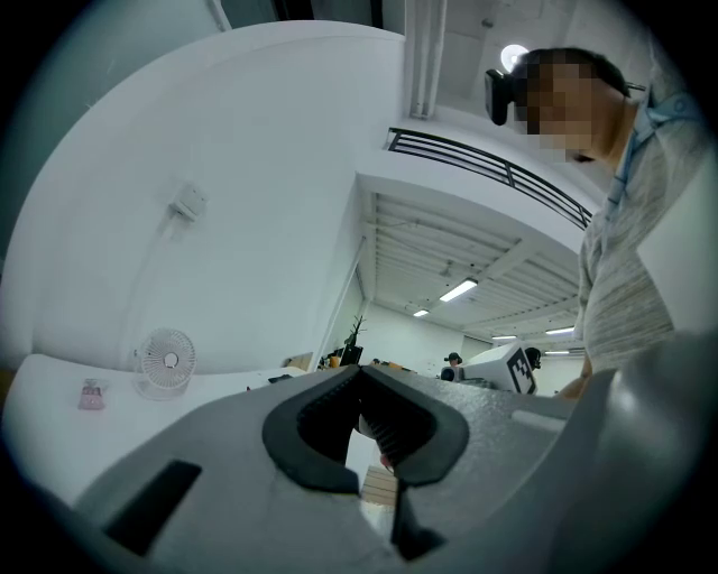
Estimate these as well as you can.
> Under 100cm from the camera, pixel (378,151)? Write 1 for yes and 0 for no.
0
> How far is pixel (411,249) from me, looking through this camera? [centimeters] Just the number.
273.4
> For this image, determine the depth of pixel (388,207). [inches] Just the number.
83.4
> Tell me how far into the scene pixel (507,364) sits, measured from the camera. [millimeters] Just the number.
115
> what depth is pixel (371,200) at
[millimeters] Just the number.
1840
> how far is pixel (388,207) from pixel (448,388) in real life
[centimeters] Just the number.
232.5
